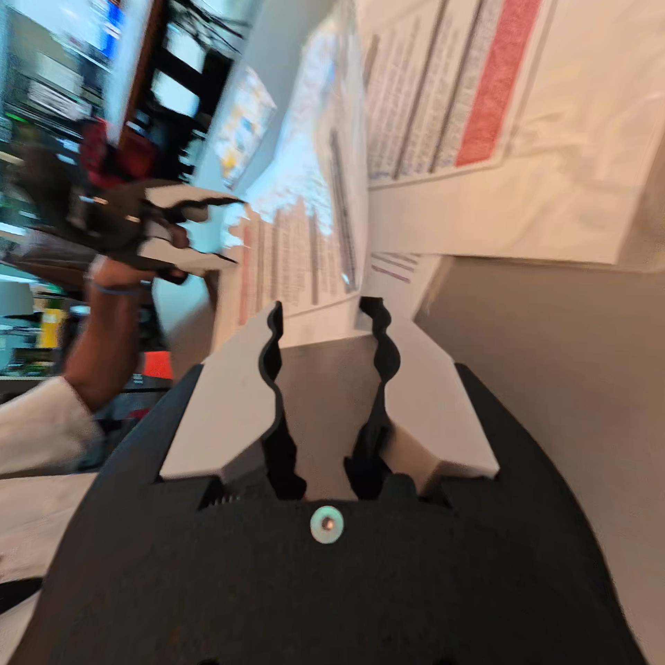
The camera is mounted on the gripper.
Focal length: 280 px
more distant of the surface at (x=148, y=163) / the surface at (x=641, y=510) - the surface at (x=148, y=163)
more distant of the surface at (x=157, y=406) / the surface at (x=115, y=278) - the surface at (x=115, y=278)
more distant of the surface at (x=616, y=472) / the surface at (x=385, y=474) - the surface at (x=385, y=474)
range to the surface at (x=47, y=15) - 318.7 cm
